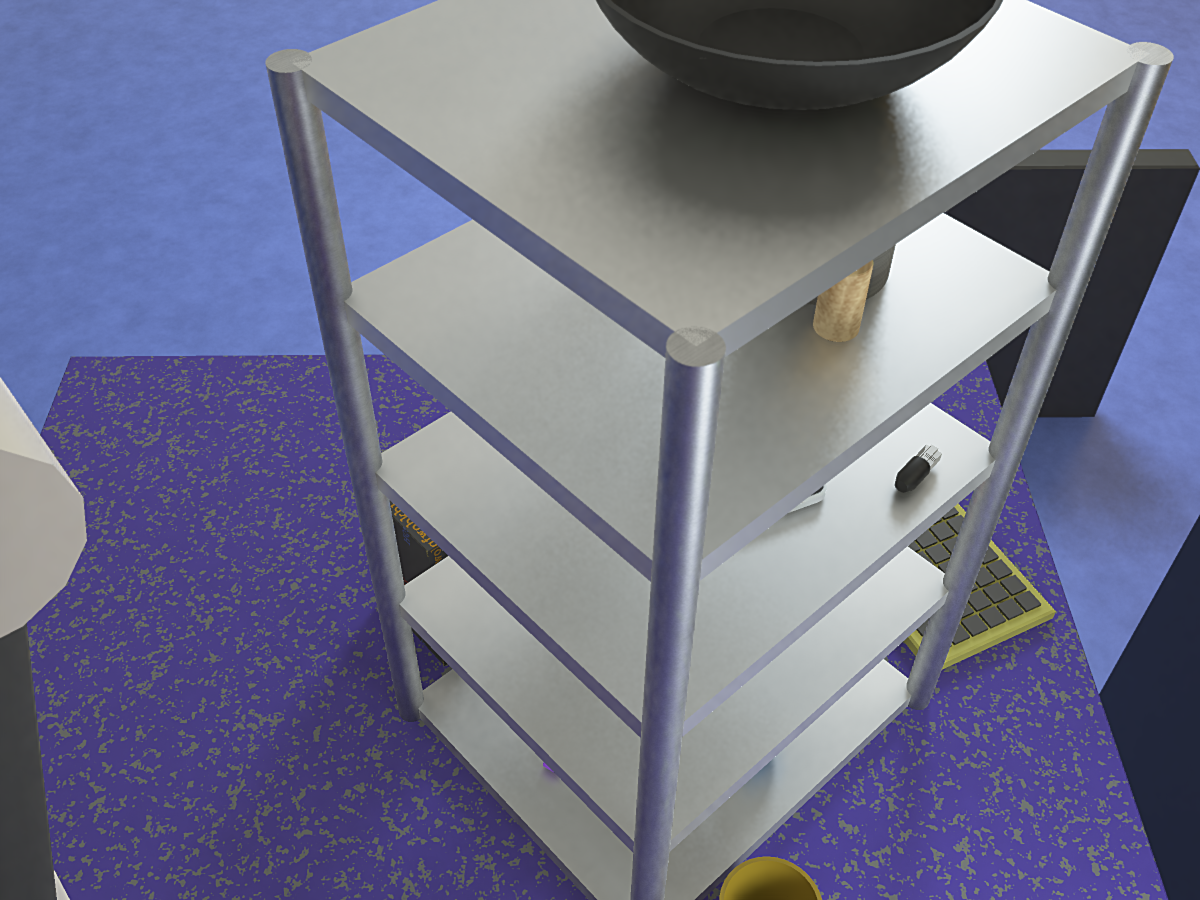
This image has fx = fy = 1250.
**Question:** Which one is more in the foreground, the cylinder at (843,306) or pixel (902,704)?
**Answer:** the cylinder at (843,306)

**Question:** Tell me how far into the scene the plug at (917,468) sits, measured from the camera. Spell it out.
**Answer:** seventy-eight centimetres

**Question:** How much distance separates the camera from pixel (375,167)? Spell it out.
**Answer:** three hundred fourteen centimetres

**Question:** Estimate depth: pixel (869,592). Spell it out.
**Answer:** ninety centimetres

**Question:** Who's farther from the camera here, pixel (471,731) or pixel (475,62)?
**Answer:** pixel (471,731)

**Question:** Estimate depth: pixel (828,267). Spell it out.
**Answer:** forty-nine centimetres

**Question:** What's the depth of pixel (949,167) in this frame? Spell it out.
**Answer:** fifty-three centimetres

